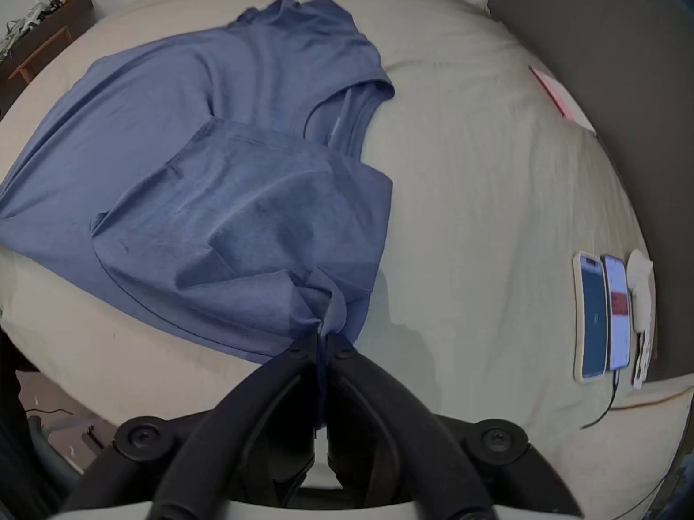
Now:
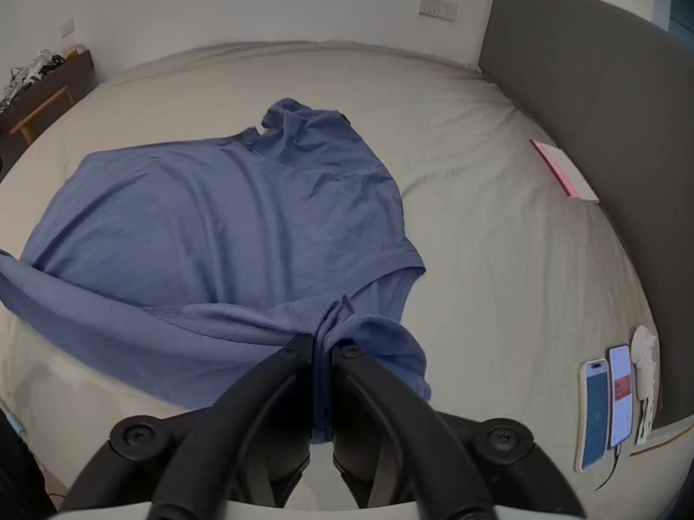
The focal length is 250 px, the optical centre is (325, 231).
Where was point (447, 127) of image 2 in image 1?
[442, 36]
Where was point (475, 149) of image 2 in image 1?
[468, 55]
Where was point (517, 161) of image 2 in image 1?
[511, 74]
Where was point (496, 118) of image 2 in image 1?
[497, 42]
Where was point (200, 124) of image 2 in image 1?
[203, 24]
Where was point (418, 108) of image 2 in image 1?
[416, 20]
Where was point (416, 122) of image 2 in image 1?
[411, 28]
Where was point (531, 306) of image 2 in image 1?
[517, 176]
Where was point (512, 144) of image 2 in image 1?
[508, 63]
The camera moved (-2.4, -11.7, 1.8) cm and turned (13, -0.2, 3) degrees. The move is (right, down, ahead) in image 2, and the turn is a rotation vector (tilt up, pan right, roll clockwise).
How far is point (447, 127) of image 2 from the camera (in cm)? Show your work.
Match in image 1: (442, 36)
Lens distortion: too large to triangulate
Depth ≈ 47.1 cm
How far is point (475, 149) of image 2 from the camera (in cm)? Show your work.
Match in image 1: (468, 55)
Lens distortion: too large to triangulate
Depth ≈ 42.9 cm
